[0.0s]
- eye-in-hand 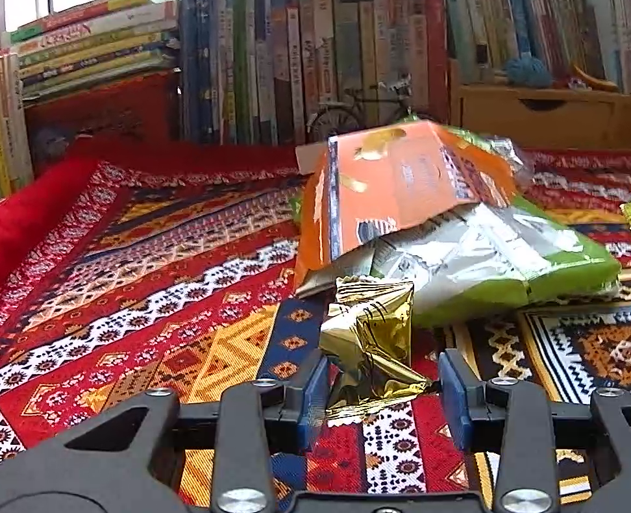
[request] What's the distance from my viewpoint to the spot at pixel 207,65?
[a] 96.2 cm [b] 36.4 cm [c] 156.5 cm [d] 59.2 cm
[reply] d
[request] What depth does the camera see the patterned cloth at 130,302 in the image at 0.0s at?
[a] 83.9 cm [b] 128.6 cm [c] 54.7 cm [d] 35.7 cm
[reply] d
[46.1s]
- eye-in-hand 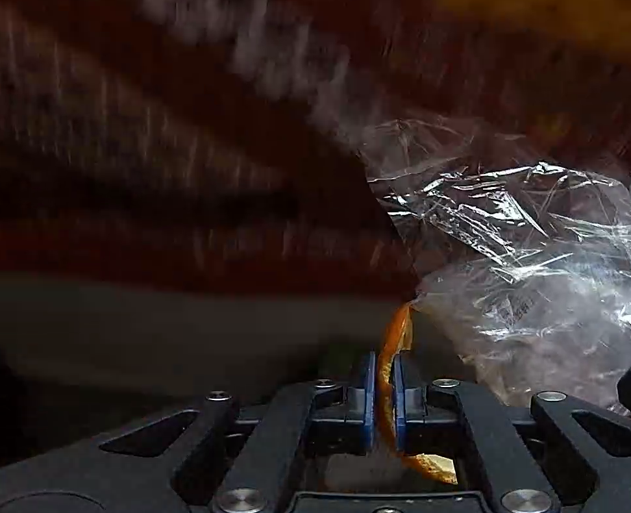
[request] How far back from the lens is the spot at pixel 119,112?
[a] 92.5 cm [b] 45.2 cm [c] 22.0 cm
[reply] c
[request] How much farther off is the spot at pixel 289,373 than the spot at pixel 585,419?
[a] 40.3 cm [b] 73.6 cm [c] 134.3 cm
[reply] a
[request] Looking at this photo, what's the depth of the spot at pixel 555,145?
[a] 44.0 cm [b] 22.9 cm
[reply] b
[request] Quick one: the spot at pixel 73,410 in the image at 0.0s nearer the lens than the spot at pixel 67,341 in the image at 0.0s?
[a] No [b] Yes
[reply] b
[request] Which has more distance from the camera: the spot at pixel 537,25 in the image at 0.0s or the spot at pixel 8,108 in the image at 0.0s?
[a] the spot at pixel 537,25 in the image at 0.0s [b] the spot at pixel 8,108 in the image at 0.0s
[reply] a
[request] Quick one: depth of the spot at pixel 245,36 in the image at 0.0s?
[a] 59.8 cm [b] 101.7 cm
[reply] a
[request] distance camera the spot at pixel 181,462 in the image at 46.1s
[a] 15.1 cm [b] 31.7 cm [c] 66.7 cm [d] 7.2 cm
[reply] d
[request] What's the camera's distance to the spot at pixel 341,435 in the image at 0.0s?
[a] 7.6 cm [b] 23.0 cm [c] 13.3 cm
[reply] b
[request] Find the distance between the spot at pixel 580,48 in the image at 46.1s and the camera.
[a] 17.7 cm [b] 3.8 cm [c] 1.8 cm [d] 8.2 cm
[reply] a
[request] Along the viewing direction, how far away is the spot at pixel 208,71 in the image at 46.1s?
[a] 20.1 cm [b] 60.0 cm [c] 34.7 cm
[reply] a
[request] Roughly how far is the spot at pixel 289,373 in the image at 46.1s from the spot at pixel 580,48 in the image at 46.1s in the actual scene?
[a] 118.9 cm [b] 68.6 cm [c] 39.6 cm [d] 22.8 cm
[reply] c
